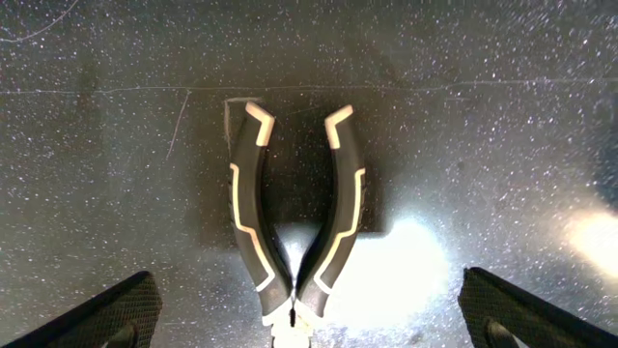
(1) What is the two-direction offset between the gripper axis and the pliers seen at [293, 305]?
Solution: left 0.006 metres, then down 0.040 metres
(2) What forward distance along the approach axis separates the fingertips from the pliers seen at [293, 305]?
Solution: approx. 0.028 metres
